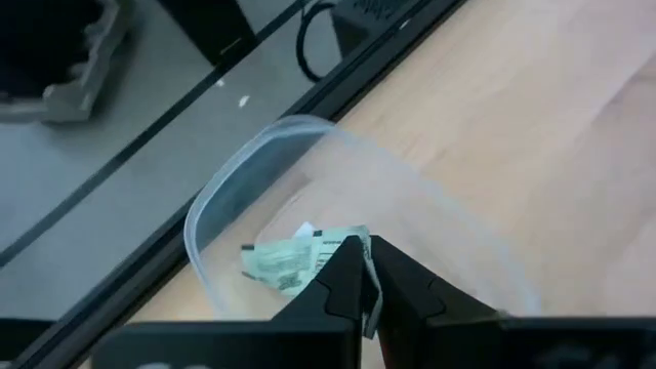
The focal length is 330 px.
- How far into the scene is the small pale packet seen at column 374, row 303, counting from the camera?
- ~9.1 centimeters
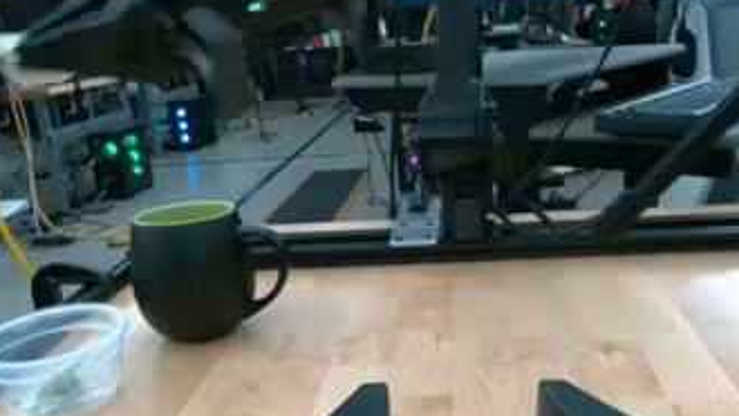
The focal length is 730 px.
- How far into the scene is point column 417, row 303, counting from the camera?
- ~65.2 centimeters
